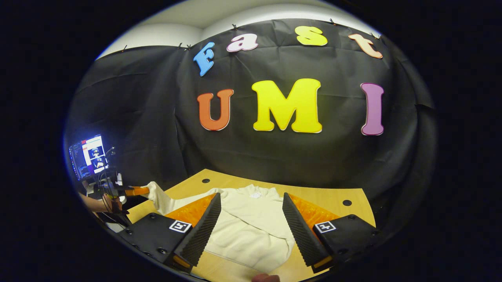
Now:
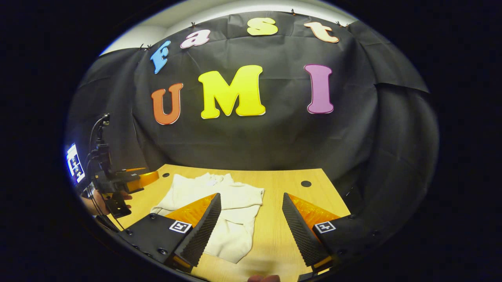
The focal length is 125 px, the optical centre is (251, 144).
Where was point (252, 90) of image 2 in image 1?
[310, 105]
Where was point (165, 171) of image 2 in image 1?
[205, 177]
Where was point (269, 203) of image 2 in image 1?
hidden
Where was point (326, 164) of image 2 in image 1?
[367, 185]
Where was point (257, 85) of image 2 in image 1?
[316, 101]
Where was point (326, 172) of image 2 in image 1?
[365, 192]
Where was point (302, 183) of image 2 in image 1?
[343, 202]
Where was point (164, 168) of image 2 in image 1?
[204, 173]
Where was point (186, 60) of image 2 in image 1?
[236, 65]
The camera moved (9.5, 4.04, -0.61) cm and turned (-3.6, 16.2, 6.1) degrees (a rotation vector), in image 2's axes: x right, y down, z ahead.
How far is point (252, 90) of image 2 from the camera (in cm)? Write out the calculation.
In image 1: (310, 105)
Lens distortion: too large to triangulate
Depth by eye ≈ 58.9 cm
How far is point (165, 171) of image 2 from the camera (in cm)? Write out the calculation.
In image 1: (205, 177)
Lens distortion: too large to triangulate
Depth by eye ≈ 73.0 cm
